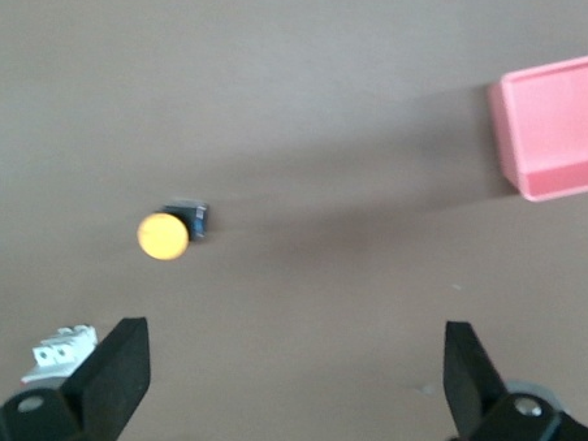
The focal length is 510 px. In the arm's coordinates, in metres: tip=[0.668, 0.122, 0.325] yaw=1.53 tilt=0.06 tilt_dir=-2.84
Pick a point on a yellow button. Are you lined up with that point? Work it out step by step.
Yellow button: at (163, 233)
Spot straight below the gripper: (327, 191)
Error right in the image ≈ -0.135 m
Error up in the image ≈ -0.023 m
Image right, in the arm's axes = (cos(yaw), sin(yaw)) = (cos(1.53), sin(1.53)) = (0.041, 0.999)
Image up, in the arm's axes = (-sin(yaw), cos(yaw)) = (-0.999, 0.041)
Move = error right × image right + error up × image up = -0.135 × (0.041, 0.999) + (-0.023) × (-0.999, 0.041) = (0.017, -0.136) m
New position = tip + move = (0.668, 0.122) + (0.017, -0.136) = (0.685, -0.014) m
Length of the move = √(0.017² + (-0.136)²) = 0.137 m
Lined up (within 0.02 m)? 0.137 ≥ 0.02, so no
